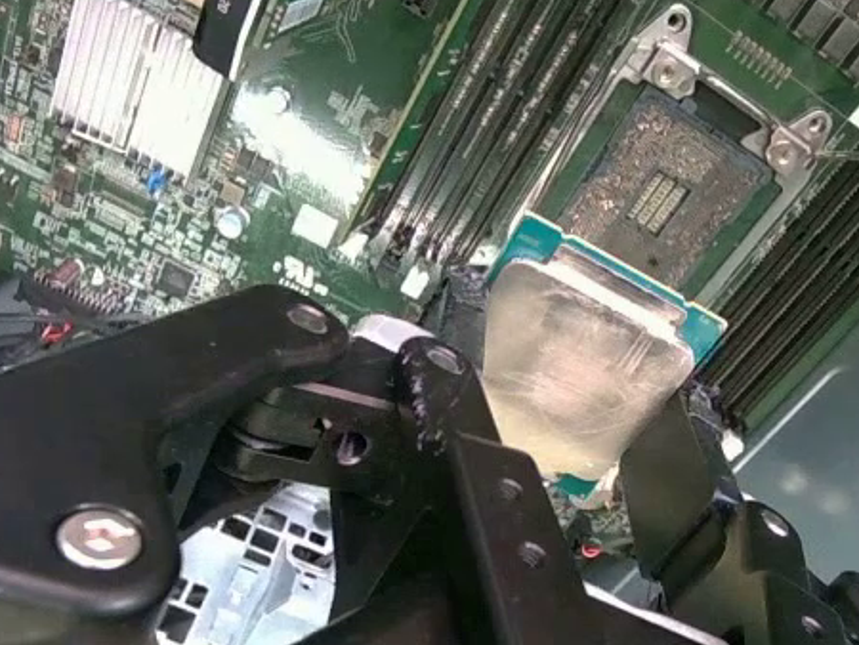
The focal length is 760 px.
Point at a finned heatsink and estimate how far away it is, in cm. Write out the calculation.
Position in the image: (134, 92)
Edge pixels: (110, 148), (157, 19)
Span in pixels = √((157 - 110)² + (148 - 19)²) = 137 px
Physical span ≈ 4.3 cm
Depth = focal length × physical span / span in pixels = 760 × 4.3 / 137 = 23.9 cm
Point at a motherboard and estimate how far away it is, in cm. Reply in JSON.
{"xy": [176, 132], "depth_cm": 23.5}
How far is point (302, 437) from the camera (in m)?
0.102
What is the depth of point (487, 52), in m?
0.225
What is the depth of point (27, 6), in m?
0.222
